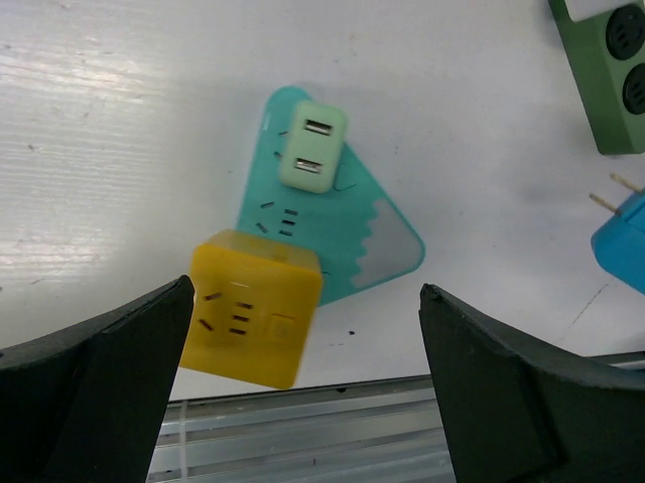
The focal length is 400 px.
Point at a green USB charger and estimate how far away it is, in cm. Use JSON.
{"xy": [318, 126], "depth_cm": 18.2}
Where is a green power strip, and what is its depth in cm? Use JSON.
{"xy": [603, 44], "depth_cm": 28.0}
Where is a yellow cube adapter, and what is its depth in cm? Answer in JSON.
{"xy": [258, 286], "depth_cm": 17.7}
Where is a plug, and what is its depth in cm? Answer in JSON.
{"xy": [619, 242], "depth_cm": 19.2}
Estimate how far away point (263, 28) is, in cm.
23.8
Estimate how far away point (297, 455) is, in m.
0.308
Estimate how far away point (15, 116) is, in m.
0.211
